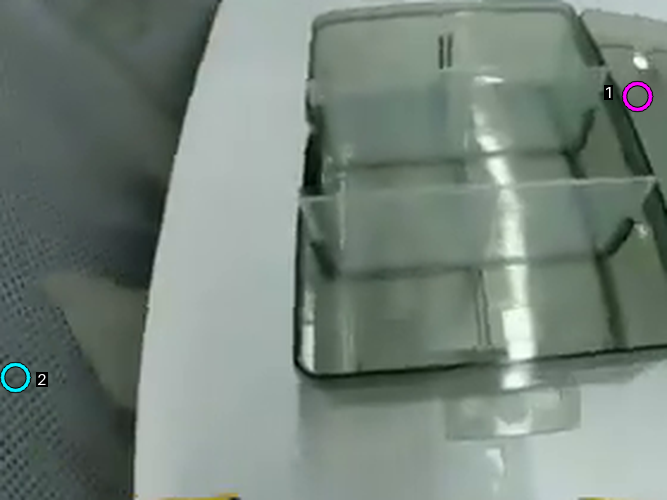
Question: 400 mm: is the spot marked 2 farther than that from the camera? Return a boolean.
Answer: False

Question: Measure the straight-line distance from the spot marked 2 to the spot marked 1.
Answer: In the real scene, the spot marked 2 and the spot marked 1 are separated by 279 mm, point to point.

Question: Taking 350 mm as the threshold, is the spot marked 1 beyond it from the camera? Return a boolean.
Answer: False

